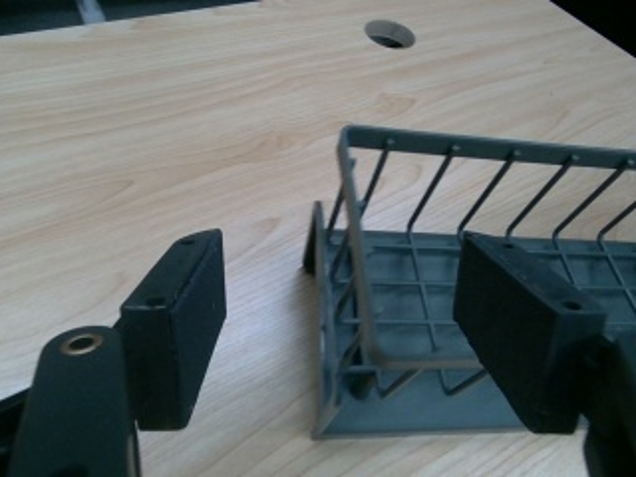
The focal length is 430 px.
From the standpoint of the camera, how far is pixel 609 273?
0.241 m

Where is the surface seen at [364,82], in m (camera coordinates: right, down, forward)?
(0.038, -0.129, 0.358)

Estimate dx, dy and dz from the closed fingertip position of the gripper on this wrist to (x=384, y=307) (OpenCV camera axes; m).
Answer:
(0.026, 0.026, 0.090)

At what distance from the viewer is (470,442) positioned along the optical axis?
20.8 centimetres

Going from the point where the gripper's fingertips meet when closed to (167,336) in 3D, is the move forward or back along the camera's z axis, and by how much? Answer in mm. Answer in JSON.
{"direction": "back", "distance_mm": 43}

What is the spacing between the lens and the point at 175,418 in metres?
0.074

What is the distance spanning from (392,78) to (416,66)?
3.4 cm

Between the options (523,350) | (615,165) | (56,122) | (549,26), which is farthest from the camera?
(549,26)

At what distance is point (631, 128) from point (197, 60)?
379 mm

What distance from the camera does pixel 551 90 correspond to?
403 millimetres

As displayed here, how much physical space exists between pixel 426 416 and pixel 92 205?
0.210 m

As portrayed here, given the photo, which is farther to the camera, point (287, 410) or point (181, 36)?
point (181, 36)

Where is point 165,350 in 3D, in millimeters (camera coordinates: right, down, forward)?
(-25, 19, 70)

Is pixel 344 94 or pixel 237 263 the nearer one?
pixel 237 263

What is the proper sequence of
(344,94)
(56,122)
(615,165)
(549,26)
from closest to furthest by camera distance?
(615,165) → (56,122) → (344,94) → (549,26)

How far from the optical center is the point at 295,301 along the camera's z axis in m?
0.232

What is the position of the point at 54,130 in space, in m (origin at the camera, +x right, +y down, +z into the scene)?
(-0.170, -0.070, 0.268)

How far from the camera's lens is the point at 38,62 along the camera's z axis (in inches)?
11.89

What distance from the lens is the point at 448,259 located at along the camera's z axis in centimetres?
22.7

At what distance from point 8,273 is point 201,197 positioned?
108mm

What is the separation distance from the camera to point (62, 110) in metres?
0.279

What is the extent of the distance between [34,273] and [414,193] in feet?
0.756

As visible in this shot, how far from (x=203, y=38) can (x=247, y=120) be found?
10.5 cm

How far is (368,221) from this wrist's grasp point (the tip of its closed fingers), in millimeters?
164

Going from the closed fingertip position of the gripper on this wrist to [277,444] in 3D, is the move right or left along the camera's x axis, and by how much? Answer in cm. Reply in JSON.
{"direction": "left", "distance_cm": 2.4}

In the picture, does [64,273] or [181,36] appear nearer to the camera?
[64,273]

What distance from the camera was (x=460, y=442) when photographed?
20.7 cm
